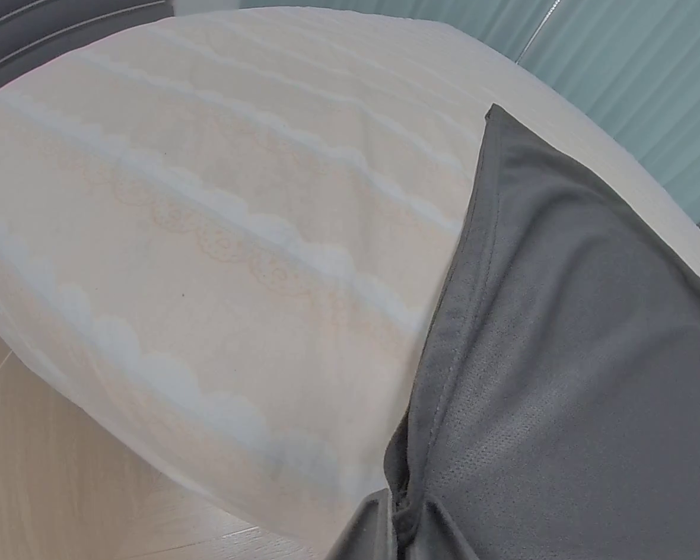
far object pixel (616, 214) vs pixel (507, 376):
Pixel (616, 214).
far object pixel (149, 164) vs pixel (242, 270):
Pixel (149, 164).
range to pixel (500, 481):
10.7 centimeters.
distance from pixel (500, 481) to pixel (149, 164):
23.3 centimeters.
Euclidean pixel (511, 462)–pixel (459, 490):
3.2 centimeters.
